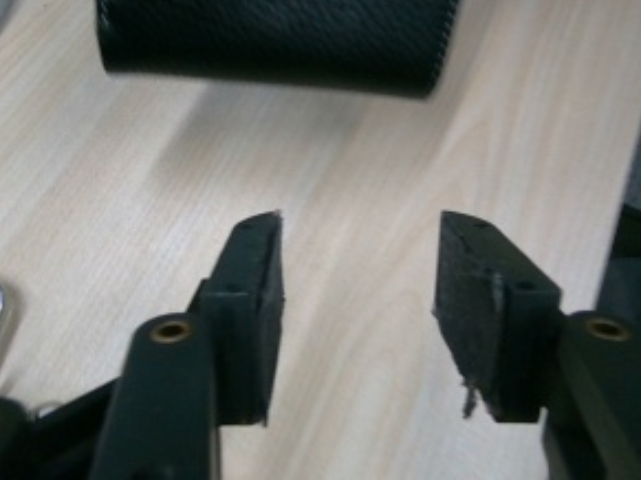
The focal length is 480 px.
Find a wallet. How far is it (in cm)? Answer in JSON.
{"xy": [309, 18], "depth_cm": 13.2}
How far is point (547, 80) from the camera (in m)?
0.210
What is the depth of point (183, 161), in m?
0.177
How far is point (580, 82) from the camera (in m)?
0.211
